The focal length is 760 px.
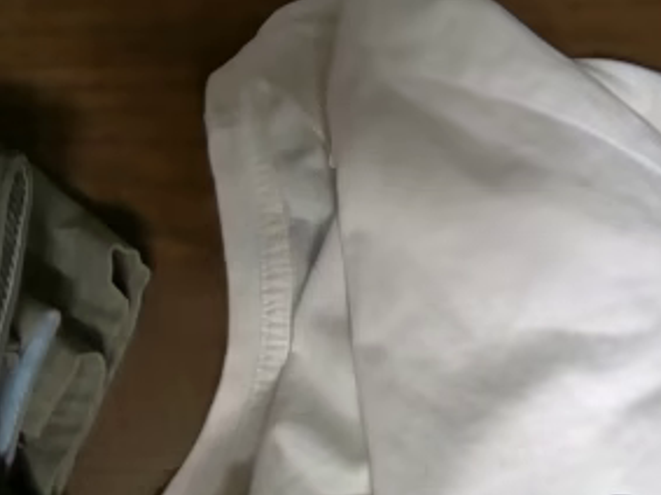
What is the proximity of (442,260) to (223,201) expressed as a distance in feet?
0.255

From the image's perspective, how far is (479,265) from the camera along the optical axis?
0.832ft

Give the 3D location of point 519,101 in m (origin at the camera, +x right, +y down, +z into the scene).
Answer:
(0.063, -0.049, 0.262)

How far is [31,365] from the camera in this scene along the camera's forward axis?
9.29 inches

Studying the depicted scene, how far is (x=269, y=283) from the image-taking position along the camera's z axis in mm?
262

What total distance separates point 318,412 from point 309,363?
17 millimetres

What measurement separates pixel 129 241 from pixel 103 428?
2.58 inches

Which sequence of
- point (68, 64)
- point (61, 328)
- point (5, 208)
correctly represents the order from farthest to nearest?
point (68, 64)
point (61, 328)
point (5, 208)

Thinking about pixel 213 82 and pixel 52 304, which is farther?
pixel 213 82

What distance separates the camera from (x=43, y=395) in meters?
0.240

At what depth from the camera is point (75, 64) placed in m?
0.270

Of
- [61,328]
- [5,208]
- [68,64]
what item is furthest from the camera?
[68,64]

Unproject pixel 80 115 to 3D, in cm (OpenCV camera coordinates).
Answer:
(-9.0, -4.7, 26.8)

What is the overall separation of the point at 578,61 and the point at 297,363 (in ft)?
0.479

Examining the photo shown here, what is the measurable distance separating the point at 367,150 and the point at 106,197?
0.306 ft

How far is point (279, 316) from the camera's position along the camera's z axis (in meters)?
0.261

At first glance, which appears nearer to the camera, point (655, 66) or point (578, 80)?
point (578, 80)

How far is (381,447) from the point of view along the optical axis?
25.2 cm

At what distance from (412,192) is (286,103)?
0.185ft

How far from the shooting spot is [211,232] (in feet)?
0.871

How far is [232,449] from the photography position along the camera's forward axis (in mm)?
257

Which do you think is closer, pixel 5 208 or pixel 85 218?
pixel 5 208

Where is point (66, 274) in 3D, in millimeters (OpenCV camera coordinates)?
(-89, 9, 249)
